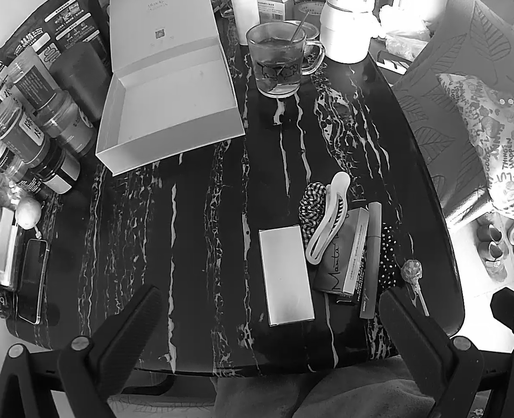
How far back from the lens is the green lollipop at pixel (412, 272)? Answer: Seen from the camera, the green lollipop at pixel (412, 272) lies at a depth of 25.1 cm.
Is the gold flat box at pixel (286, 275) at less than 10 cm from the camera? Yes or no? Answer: no
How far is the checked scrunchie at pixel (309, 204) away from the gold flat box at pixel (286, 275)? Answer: Going straight from the checked scrunchie at pixel (309, 204) to the gold flat box at pixel (286, 275) covers 8.3 cm.
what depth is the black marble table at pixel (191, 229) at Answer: Measured from the camera, the black marble table at pixel (191, 229) is 32.9 cm away.
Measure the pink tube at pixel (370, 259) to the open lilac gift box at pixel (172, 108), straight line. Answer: Going straight from the pink tube at pixel (370, 259) to the open lilac gift box at pixel (172, 108) covers 38.9 cm.
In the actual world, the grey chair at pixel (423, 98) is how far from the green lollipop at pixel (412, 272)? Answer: As the crow flies, the grey chair at pixel (423, 98) to the green lollipop at pixel (412, 272) is 44.4 cm.
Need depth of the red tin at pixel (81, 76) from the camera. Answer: From where the picture was taken, the red tin at pixel (81, 76) is about 35.1 cm away.
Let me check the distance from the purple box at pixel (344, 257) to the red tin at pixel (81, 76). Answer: The estimated distance from the red tin at pixel (81, 76) to the purple box at pixel (344, 257) is 50.2 cm.
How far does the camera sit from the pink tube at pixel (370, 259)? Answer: The distance between the camera and the pink tube at pixel (370, 259) comes out to 26.6 cm.
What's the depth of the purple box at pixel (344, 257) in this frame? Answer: The purple box at pixel (344, 257) lies at roughly 25.2 cm from the camera.
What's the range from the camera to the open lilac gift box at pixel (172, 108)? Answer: In camera coordinates, the open lilac gift box at pixel (172, 108) has a depth of 42.1 cm.
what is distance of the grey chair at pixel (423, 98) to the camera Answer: Looking through the camera, the grey chair at pixel (423, 98) is about 47.5 cm away.
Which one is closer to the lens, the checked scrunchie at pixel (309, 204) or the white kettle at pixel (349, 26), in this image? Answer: Measured from the camera, the closer of the checked scrunchie at pixel (309, 204) and the white kettle at pixel (349, 26) is the checked scrunchie.
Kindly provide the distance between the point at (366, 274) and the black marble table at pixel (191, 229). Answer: A straight line from the point at (366, 274) to the black marble table at pixel (191, 229) would be 21.8 cm long.
